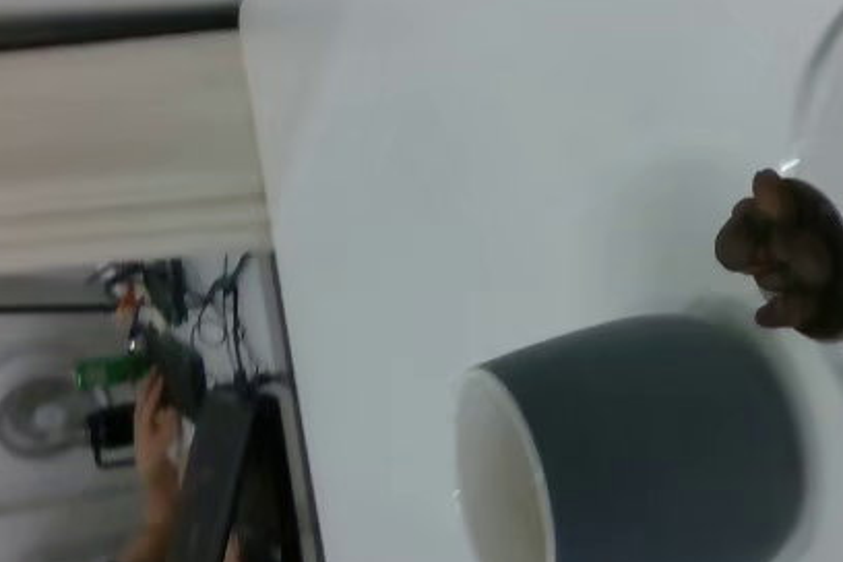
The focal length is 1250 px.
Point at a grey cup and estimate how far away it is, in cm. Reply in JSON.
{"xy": [631, 453], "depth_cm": 35.4}
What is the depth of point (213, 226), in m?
0.992
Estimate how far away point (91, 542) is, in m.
2.762
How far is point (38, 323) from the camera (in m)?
2.637
